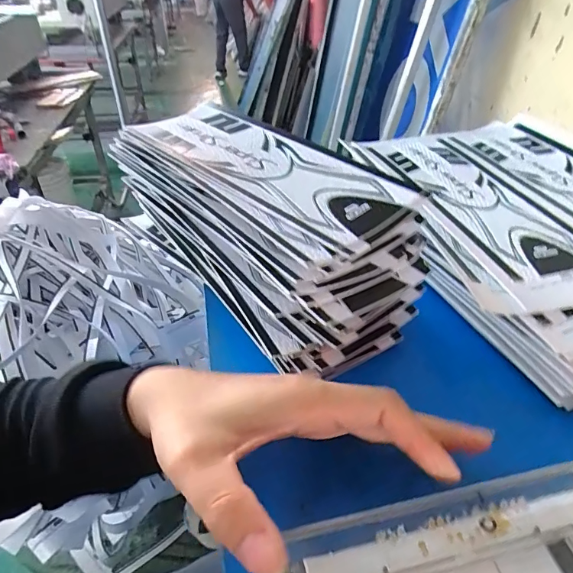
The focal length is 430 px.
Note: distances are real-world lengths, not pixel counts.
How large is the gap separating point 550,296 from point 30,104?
2.586 m

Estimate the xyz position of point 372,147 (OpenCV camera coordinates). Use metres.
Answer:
(0.106, -0.170, 0.529)

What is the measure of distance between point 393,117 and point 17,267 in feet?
5.104

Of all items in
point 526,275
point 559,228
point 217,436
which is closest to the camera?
point 217,436

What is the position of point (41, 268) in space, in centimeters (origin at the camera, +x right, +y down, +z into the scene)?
(-32.8, -2.4, 58.3)

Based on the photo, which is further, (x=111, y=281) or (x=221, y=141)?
(x=111, y=281)

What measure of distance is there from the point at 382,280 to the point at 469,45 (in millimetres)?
1425

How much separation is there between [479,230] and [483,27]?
1.285m

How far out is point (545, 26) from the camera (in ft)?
3.993

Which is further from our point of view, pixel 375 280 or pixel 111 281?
pixel 111 281

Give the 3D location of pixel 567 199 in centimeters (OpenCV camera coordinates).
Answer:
(27.7, -8.6, 42.3)

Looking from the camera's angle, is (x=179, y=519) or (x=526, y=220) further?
(x=179, y=519)

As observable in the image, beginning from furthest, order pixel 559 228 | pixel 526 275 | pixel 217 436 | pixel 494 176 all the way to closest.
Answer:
pixel 494 176
pixel 559 228
pixel 526 275
pixel 217 436

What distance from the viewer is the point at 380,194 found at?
30.7 cm

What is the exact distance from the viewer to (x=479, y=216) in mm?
391

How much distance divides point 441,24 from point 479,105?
30.4 cm

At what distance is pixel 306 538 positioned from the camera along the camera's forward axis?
18.7 cm

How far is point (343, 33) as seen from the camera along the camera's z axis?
221.8 cm

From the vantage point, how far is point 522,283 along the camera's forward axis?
319 millimetres

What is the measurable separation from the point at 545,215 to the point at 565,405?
7.69 inches

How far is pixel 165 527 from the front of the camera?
2.265 feet

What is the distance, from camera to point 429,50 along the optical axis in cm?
154.4

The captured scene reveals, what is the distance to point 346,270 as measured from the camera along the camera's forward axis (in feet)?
0.885
